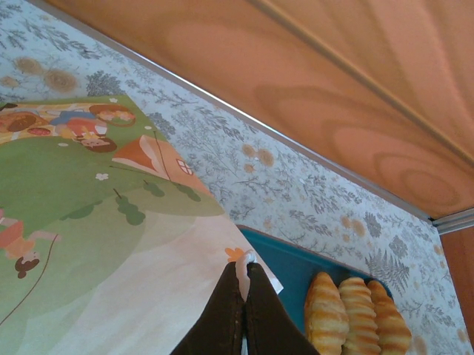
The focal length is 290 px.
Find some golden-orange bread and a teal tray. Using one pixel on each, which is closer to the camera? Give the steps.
Golden-orange bread: pixel (326, 321), depth ≈ 40.7 cm
Teal tray: pixel (293, 264), depth ≈ 47.8 cm
Comparison: 40.7 < 47.8
Closer to the camera: golden-orange bread
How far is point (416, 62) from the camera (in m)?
0.49
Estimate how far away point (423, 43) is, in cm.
46.2
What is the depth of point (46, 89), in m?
0.39
